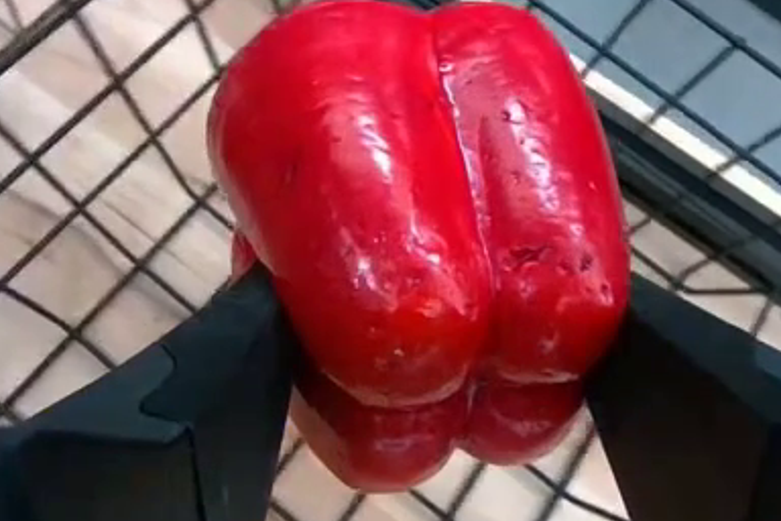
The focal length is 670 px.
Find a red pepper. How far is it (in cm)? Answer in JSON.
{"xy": [411, 161], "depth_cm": 9.1}
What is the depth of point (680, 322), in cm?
8.0
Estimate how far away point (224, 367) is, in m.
0.069
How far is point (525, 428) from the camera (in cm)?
10.1
